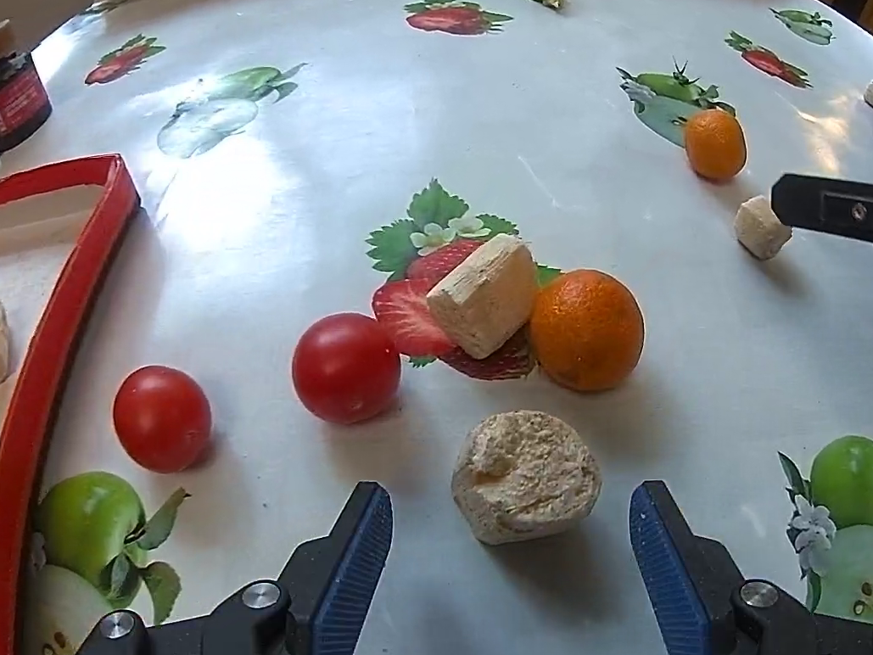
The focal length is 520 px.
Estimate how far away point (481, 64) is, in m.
0.277
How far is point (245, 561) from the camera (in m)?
0.127
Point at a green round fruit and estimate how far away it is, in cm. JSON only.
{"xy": [872, 568], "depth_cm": 14.3}
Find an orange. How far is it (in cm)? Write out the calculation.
Position in the image: (584, 319)
Edge pixels: (586, 270), (586, 391)
Apparent size = 391 - 270 = 121 px
Real size ≈ 3.6 cm
Distance = focal length × real size / apparent size = 520 × 3.6 / 121 = 15.5 cm
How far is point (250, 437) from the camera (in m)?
0.147
